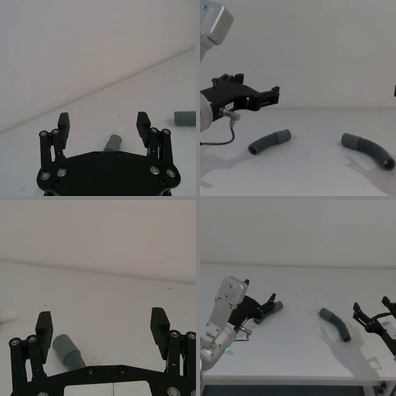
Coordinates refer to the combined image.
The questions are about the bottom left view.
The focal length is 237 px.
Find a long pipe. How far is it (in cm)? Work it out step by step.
Pixel: (68, 351)
Opposite edges: (59, 359), (77, 347)
Size in pixels = sqrt((77 - 59)^2 + (359 - 347)^2) = 22 px
True size: about 3.0 cm
Depth = focal length * true size / size in pixels = 237 * 3.0 / 22 = 32.3 cm
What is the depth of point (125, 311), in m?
0.452
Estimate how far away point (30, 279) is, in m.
0.558
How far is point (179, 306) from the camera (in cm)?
47.3
